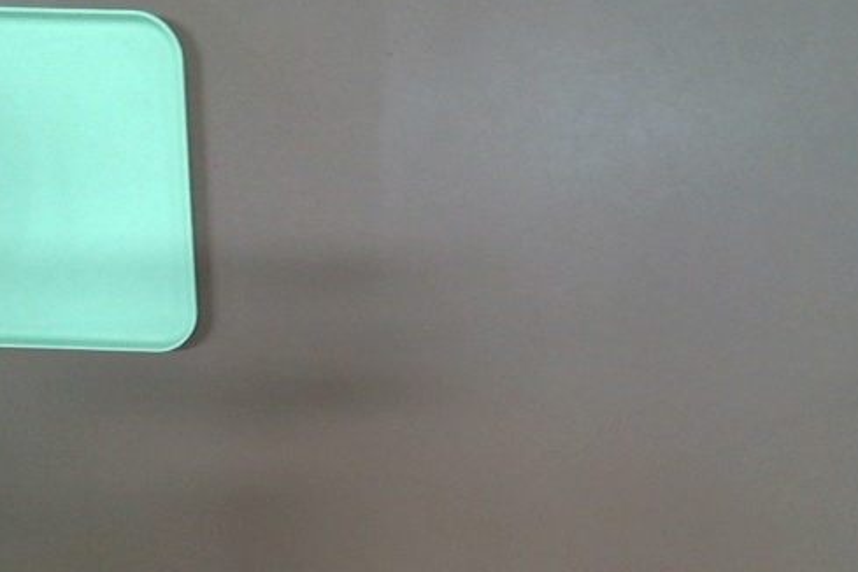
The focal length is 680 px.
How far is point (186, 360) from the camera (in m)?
0.585
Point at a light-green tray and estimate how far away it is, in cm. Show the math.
Position in the image: (46, 111)
Opposite edges: (35, 9), (35, 346)
Size in the image = 346 - 9 = 337 px
Real size ~ 26.9 cm
Distance = focal length * real size / size in the image = 680 * 26.9 / 337 = 54.3 cm
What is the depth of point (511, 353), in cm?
57.4
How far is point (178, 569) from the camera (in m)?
0.636
